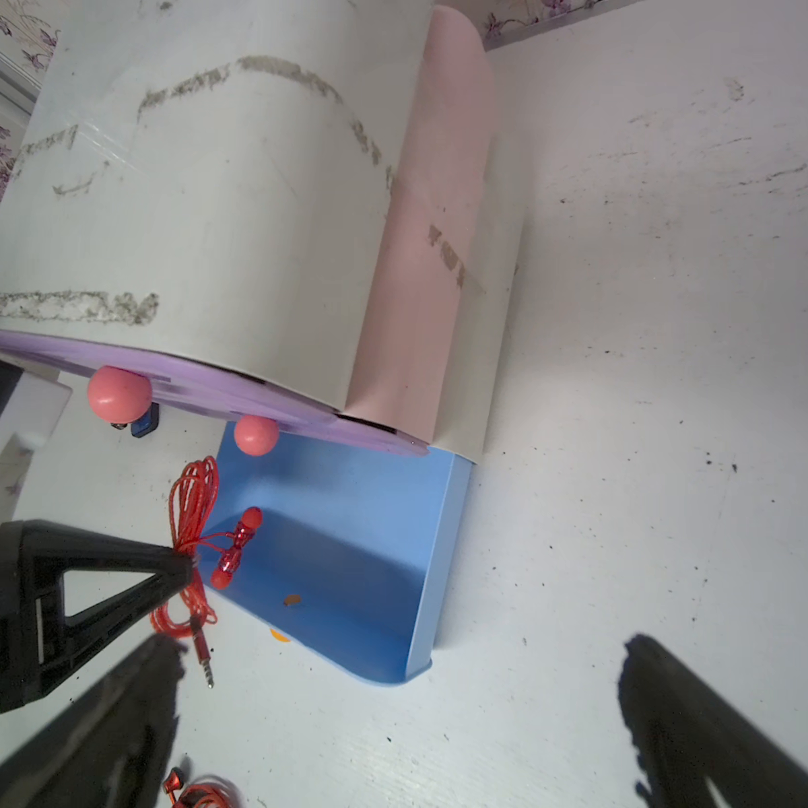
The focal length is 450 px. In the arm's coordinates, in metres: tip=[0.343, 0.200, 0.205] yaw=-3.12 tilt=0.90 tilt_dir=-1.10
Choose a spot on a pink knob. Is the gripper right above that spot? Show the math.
Pink knob: at (119, 391)
Where the gripper would land: (554, 600)
Gap right in the picture ≈ -0.126 m
Gap up in the picture ≈ 0.077 m
Picture right, in the arm's axes = (cos(yaw), sin(yaw)) = (cos(-3.12), sin(-3.12)) = (-1.000, -0.022)
Picture up, in the arm's axes = (-sin(yaw), cos(yaw)) = (0.022, -1.000)
Move = gap right * picture right + gap up * picture up = -0.126 * (-1.000, -0.022) + 0.077 * (0.022, -1.000) = (0.128, -0.074) m
Goal = tip + move = (0.343, 0.200) + (0.128, -0.074) = (0.471, 0.126) m
Length of the move = sqrt(0.128^2 + (-0.074)^2) = 0.148 m
Lined up (within 0.02 m)? 0.148 >= 0.02, so no
